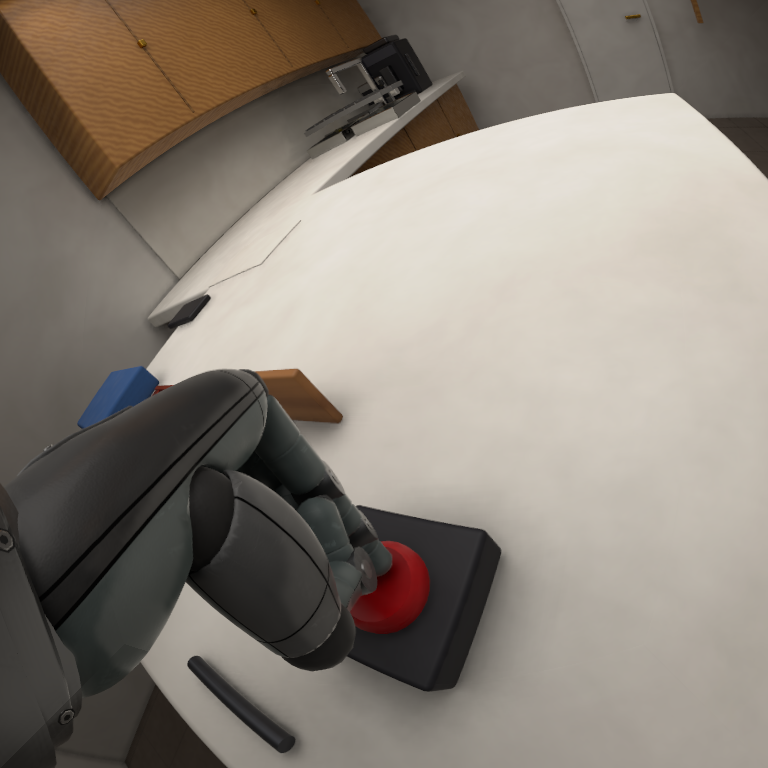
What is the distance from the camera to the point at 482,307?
35.9 cm

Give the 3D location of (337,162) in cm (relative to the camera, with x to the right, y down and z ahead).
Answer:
(-19.4, -92.5, 141.6)

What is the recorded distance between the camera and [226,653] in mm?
242

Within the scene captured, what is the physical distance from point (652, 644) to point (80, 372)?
1.705m

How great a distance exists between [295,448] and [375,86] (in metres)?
2.735

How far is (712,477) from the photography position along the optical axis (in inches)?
6.33

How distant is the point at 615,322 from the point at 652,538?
6.80 inches

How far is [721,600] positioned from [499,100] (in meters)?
3.934

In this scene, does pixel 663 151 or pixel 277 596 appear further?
pixel 663 151

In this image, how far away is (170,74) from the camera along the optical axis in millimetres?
1063

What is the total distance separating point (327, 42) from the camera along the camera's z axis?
5.884ft

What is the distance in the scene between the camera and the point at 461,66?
2627 millimetres

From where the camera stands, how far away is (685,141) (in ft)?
1.215

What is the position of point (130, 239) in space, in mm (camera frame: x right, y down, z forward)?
(-1095, -624, 1330)

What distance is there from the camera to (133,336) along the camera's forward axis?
137.4cm

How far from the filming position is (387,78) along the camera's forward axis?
7.022 ft

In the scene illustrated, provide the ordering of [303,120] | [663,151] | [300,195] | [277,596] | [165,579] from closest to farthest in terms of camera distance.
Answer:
[165,579]
[277,596]
[663,151]
[300,195]
[303,120]

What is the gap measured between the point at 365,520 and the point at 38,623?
15.1 centimetres

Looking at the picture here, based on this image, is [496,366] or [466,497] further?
[496,366]

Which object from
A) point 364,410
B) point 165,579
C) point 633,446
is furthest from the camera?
point 364,410

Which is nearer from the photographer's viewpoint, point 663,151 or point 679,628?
point 679,628

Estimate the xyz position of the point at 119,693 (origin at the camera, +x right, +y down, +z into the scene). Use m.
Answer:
(-1.243, 1.455, 1.077)

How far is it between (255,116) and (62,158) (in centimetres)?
115.8
